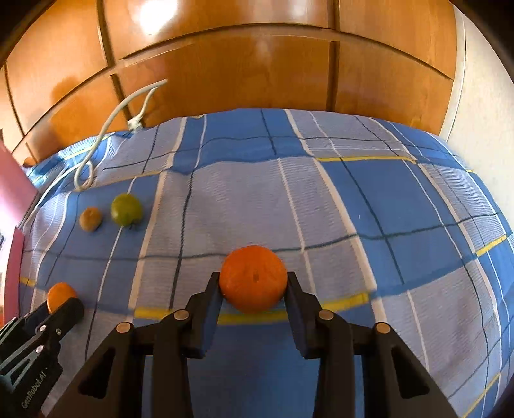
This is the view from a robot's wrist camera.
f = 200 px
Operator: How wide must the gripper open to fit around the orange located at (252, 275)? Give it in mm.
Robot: 37
